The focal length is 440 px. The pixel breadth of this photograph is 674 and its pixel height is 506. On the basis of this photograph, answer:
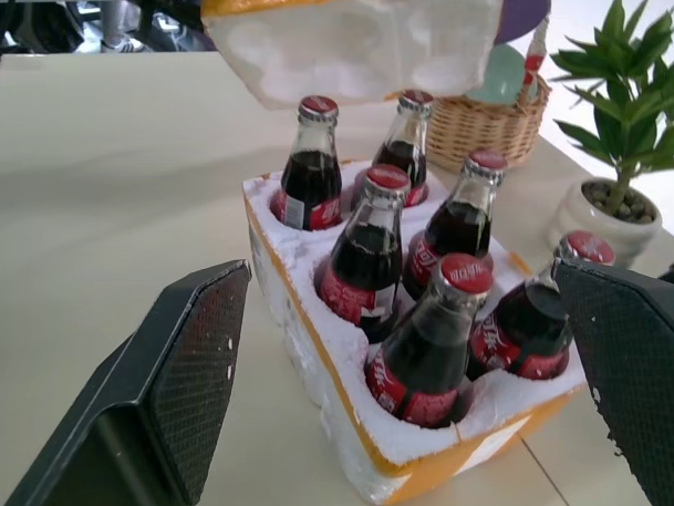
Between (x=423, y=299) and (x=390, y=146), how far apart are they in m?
0.173

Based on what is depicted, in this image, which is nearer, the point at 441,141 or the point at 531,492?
the point at 531,492

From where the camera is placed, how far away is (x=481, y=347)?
0.916 ft

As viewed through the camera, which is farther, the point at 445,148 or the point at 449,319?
the point at 445,148

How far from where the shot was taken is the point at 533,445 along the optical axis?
1.123 feet

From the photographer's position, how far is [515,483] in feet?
1.057

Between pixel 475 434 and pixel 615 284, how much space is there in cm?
18.2

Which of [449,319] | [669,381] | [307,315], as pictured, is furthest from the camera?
[307,315]

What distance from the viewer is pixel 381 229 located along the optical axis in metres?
0.258

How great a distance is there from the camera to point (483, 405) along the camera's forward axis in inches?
9.63

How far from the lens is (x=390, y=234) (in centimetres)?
26.1

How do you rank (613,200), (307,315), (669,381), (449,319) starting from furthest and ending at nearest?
(613,200) → (307,315) → (449,319) → (669,381)

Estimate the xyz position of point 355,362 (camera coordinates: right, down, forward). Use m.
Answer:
(0.011, 0.064, 0.255)

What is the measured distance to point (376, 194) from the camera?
9.72 inches

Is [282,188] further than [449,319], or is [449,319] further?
[282,188]

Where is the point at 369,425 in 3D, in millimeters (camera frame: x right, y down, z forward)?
(17, 90, 227)

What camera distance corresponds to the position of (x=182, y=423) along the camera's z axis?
0.214ft

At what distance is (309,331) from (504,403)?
0.401 feet

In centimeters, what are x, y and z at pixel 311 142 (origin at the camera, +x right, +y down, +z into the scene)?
(-1.8, -7.8, 30.8)

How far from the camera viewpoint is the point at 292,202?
1.081 ft

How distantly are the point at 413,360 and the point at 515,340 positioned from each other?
2.99 inches

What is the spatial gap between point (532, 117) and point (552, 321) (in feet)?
1.395

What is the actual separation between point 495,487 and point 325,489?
0.412 ft
